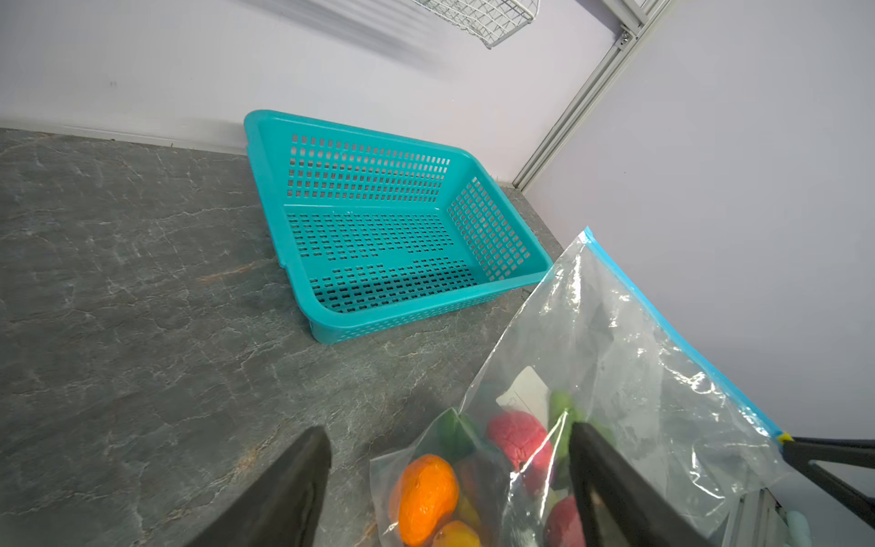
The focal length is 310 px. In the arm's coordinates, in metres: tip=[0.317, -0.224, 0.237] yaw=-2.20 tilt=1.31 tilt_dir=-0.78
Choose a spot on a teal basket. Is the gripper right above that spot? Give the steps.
Teal basket: at (402, 238)
Spot straight below the gripper: below the picture
Offset right in the picture ≈ 0.043 m
Offset up in the picture ≈ 0.348 m
Picture right, in the arm's axes = (cos(yaw), sin(yaw)) = (cos(-2.20), sin(-2.20)) = (-0.589, -0.808)
Picture up, in the arm's axes = (-sin(yaw), cos(yaw)) = (0.808, -0.589)
Move = offset right × picture right + offset up × picture up = 0.043 × (-0.589, -0.808) + 0.348 × (0.808, -0.589) = (0.256, -0.240) m
Target = tip + move = (0.317, -0.224) + (0.256, -0.240) = (0.573, -0.464) m
Length of the move = √(0.256² + (-0.240)²) = 0.351 m
Lined up (within 0.02 m)? 0.351 ≥ 0.02, so no
